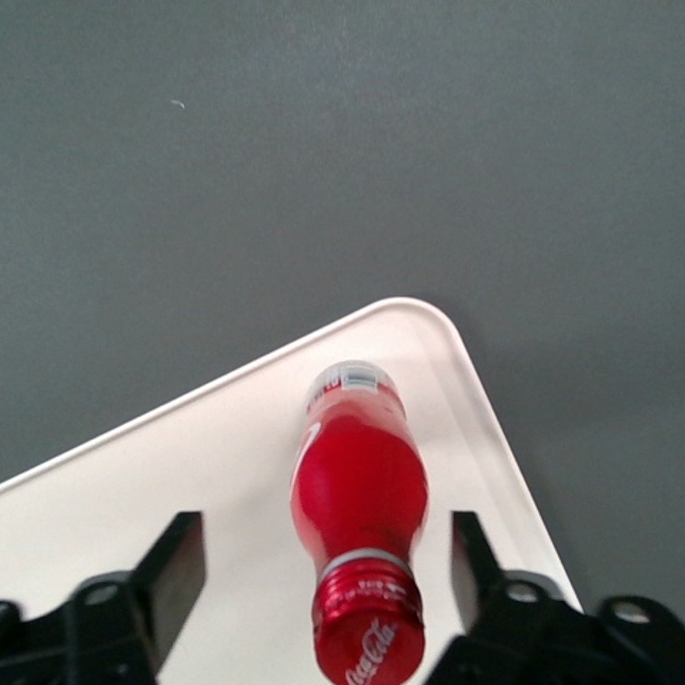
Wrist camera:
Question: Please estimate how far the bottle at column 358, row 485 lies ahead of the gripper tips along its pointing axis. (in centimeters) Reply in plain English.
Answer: To be level with the bottle at column 358, row 485, the gripper must still advance 1.4cm.

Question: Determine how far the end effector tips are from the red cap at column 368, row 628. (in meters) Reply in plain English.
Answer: Right now, the red cap at column 368, row 628 is 0.035m from the gripper tips.

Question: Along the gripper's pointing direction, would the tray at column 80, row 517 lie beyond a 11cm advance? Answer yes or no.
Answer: Yes.

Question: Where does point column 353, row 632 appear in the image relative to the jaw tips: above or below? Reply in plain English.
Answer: Point column 353, row 632 appears below the jaw tips in the image.

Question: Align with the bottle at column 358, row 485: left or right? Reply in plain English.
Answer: Relative to the gripper, the bottle at column 358, row 485 is on the right.

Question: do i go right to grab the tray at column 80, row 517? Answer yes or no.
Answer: No.

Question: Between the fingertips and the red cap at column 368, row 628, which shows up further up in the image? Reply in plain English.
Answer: The fingertips are further up in the image.

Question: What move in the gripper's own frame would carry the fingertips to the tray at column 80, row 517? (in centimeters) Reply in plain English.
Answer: Using the gripper's own axes, the move from the fingertips to the tray at column 80, row 517 is 14.9cm left, 6.7cm down and 15.2cm forward.

